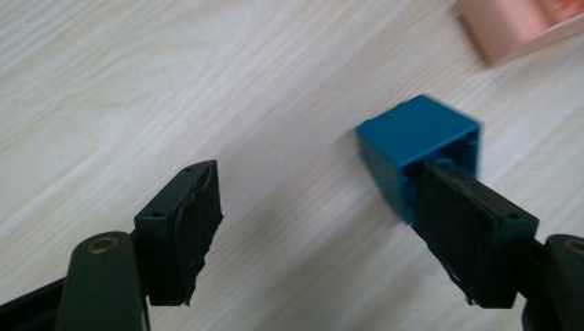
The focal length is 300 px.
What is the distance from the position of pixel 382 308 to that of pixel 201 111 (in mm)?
111

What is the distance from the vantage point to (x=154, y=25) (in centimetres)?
14.3

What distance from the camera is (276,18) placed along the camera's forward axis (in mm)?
140

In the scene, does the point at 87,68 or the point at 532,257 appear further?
the point at 87,68

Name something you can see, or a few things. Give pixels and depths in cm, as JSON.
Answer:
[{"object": "teal block", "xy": [413, 141], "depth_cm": 8.9}]

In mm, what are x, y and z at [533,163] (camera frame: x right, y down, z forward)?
(100, -1, 123)

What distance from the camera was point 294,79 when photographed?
0.13 metres

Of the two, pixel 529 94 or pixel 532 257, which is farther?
pixel 529 94

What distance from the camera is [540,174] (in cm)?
12.2

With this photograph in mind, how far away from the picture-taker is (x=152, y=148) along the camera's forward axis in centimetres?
13.2

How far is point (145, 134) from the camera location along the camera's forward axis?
0.13 m

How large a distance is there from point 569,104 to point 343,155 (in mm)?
99

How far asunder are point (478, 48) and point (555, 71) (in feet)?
0.11

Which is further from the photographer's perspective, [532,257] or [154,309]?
[154,309]

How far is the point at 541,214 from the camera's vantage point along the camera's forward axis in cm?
11.9

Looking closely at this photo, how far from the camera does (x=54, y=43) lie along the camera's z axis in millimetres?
144

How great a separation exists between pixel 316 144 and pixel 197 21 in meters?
0.08

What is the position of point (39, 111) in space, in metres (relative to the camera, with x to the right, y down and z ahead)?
(-0.117, -0.025, 0.138)
